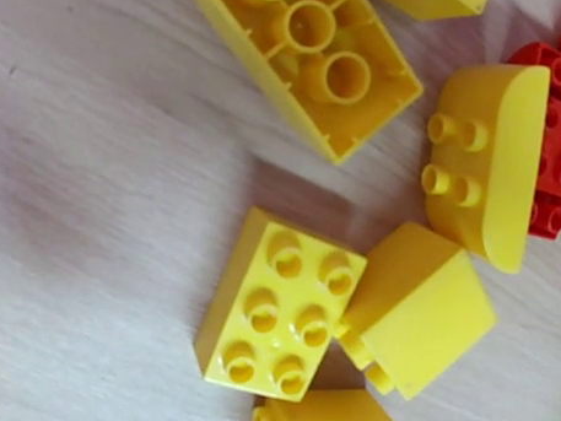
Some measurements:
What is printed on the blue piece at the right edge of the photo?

That piece is red, not blue, and no print is visible.

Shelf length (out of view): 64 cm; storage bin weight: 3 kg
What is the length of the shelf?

The shelf is 64 cm long.

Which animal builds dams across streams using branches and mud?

The beaver

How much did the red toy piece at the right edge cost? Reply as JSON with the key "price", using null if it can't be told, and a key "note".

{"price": null, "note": "The photo doesn't show what it cost."}

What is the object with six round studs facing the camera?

It is a yellow toy building brick.

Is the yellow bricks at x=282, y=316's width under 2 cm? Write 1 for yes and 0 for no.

0

